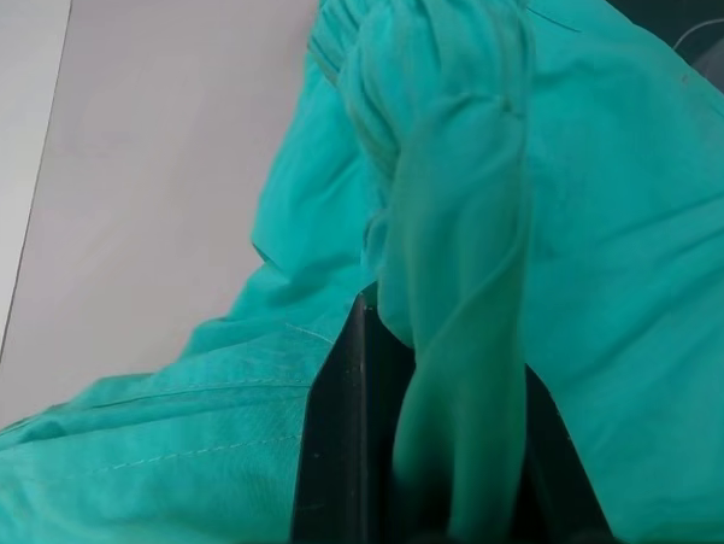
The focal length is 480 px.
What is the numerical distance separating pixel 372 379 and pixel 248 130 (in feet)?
0.803

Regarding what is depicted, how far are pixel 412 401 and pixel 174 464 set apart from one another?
84 mm

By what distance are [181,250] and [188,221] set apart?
18mm

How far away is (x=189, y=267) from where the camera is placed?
9.64 inches

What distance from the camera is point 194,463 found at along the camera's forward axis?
0.383 ft

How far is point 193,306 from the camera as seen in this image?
23.3 cm

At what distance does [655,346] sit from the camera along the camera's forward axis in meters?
0.142

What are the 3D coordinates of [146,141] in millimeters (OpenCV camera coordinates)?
(-139, -84, 301)

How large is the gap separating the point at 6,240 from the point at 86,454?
0.237 metres

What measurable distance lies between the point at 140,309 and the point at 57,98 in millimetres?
223

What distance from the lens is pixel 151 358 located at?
0.228 m

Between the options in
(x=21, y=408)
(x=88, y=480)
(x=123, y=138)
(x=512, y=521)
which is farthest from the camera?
(x=123, y=138)

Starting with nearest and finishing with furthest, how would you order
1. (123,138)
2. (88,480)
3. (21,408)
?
(88,480) < (21,408) < (123,138)

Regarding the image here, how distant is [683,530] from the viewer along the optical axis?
125 millimetres

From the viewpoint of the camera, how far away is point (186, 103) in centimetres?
30.7

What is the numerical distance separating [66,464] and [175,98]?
9.96 inches

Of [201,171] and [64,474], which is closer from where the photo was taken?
[64,474]

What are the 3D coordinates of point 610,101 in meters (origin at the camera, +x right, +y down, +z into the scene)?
(0.092, -0.064, 0.174)

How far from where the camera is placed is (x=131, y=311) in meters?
0.245

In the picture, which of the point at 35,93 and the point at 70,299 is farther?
the point at 35,93

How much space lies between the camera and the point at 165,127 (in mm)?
302

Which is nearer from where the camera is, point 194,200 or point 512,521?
point 512,521

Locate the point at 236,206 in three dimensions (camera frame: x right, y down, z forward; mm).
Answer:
(-67, -35, 253)
